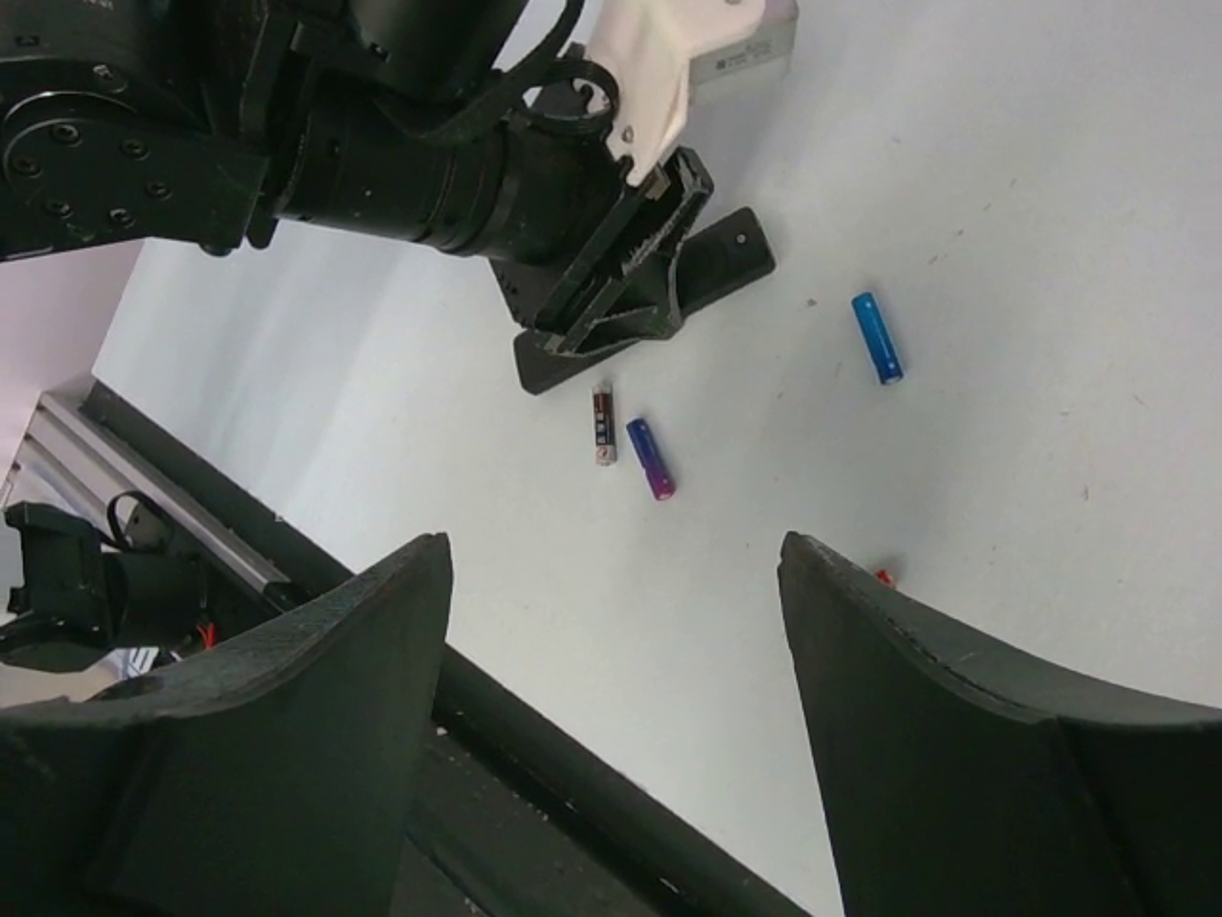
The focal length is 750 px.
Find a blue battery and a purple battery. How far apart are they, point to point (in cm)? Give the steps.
Blue battery: at (884, 354), depth ≈ 33.2 cm
Purple battery: at (659, 478), depth ≈ 37.5 cm
Gap across the image ≈ 11.3 cm
Depth gap = 37.5 - 33.2 = 4.3 cm
Total distance = sqrt(gap across the image^2 + depth gap^2) = sqrt(11.3^2 + 4.3^2) = 12.1 cm
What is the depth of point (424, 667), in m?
0.130
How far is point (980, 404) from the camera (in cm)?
31.8
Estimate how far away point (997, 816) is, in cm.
6.5
